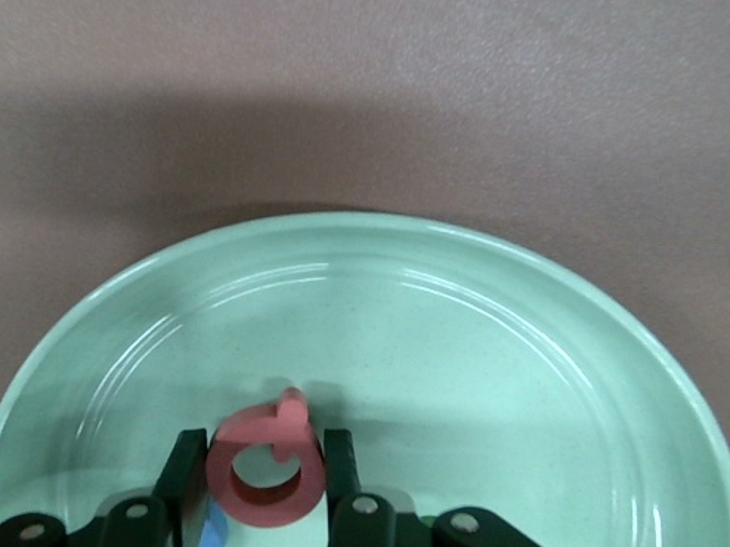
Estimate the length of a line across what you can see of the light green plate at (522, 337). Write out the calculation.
Actual span ≈ 16.3 cm
Opposite edges: (30, 357), (720, 433)
Span in the image = sqrt((720 - 30)^2 + (433 - 357)^2) = 694 px
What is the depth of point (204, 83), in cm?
14.6
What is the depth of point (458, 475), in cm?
16.4
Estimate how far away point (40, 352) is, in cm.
13.7
